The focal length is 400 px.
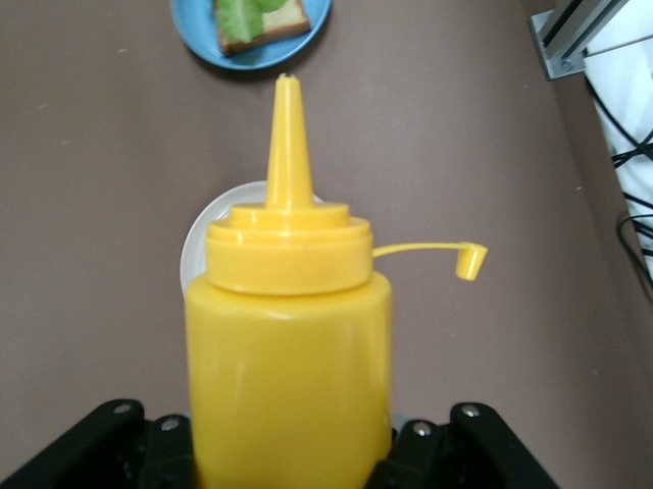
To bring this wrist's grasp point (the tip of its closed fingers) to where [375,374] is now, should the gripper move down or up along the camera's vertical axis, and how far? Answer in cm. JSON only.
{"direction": "up", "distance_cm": 2.7}

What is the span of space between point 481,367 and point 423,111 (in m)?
0.304

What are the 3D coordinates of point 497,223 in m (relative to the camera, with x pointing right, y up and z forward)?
(0.194, 0.026, 0.453)

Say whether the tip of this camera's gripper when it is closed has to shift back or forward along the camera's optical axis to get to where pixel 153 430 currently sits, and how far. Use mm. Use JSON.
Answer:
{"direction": "back", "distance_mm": 61}

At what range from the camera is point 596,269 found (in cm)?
44.0

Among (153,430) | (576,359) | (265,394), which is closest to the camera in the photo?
(265,394)

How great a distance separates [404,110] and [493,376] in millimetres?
325

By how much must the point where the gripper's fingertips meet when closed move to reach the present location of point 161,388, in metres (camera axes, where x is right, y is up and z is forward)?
(-0.192, -0.113, 0.311)

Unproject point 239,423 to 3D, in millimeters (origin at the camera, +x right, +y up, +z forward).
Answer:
(-19, -38, 84)

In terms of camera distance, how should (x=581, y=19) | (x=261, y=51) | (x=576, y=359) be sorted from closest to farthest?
1. (x=581, y=19)
2. (x=576, y=359)
3. (x=261, y=51)

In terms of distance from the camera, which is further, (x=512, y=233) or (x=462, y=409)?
(x=512, y=233)

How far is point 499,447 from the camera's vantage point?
0.295 ft

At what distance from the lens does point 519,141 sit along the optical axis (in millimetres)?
456

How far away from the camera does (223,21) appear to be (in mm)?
464

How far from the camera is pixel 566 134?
0.452 meters

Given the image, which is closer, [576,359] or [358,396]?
[358,396]

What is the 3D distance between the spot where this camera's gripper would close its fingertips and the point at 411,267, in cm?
31.4

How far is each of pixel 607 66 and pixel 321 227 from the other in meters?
0.527

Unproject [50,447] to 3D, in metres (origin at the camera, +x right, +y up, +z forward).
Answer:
(-0.062, -0.045, 0.087)

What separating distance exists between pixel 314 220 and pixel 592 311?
1.532ft

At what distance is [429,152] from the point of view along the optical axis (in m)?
0.465

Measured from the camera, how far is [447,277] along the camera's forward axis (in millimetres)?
453

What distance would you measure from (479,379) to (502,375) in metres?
0.026

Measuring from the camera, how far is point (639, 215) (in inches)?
17.33

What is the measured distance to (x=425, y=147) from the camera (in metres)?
0.466

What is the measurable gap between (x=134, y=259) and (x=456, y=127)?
16.64 inches

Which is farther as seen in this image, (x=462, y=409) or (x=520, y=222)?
(x=520, y=222)
